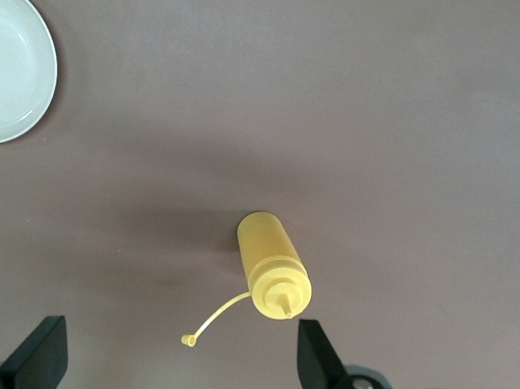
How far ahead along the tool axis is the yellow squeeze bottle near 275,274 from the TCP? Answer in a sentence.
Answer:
Ignoring sideways offset, the yellow squeeze bottle near 275,274 is ahead of the fingertips along the gripper's pointing direction by 225 mm.
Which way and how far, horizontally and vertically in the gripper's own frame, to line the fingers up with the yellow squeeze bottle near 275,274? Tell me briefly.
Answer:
You'd move 77 mm to the right and 56 mm down.
